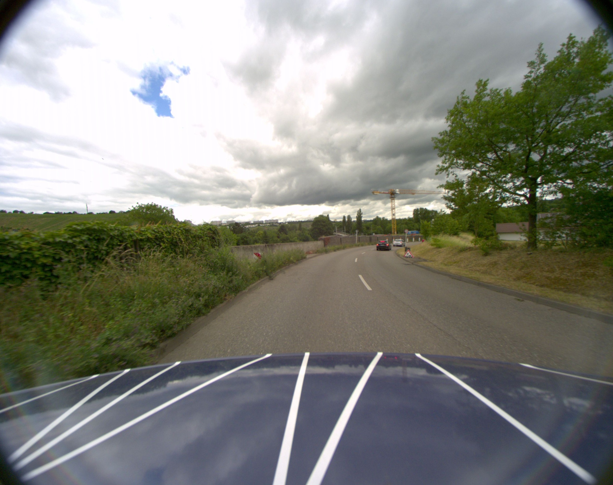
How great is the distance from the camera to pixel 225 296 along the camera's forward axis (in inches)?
177

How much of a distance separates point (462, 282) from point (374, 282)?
10.4 feet

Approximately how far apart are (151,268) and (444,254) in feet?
56.4

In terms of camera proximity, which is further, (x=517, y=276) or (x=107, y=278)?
(x=517, y=276)

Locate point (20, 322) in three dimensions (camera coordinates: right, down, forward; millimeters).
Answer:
(-2841, 765, 2127)

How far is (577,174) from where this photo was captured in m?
7.94

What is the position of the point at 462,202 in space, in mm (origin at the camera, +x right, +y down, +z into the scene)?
(8958, -2447, 12482)

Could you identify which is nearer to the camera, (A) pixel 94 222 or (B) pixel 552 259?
(B) pixel 552 259

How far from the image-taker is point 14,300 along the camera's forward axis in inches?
104

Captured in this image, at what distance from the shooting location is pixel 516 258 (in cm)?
912

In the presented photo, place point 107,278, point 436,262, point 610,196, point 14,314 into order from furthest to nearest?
point 436,262 → point 610,196 → point 107,278 → point 14,314

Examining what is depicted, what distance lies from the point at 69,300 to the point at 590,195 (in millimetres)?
12696

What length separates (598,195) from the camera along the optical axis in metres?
6.64

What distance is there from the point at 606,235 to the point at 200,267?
11.3 m

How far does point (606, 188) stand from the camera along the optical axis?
21.0 feet

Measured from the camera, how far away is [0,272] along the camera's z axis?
2542 millimetres

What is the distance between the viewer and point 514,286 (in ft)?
24.5

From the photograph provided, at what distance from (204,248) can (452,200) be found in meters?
16.3

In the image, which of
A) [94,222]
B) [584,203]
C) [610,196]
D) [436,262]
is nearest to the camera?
[584,203]

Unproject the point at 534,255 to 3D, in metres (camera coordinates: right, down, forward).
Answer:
(9.21, 0.43, 8.73)

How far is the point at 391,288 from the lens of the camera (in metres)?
7.96

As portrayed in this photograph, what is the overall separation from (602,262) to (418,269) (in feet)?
22.4

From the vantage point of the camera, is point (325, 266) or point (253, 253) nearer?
point (253, 253)
